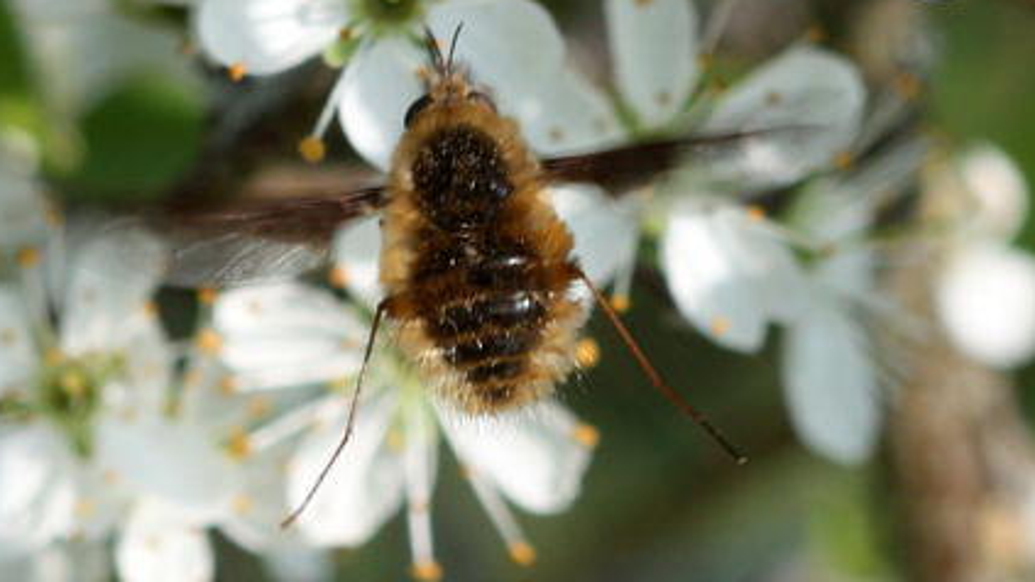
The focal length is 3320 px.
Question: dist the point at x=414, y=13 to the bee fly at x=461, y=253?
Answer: 0.4 inches

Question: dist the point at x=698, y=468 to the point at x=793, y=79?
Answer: 2.3 inches

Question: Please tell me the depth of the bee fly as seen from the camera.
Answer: 4.8 inches

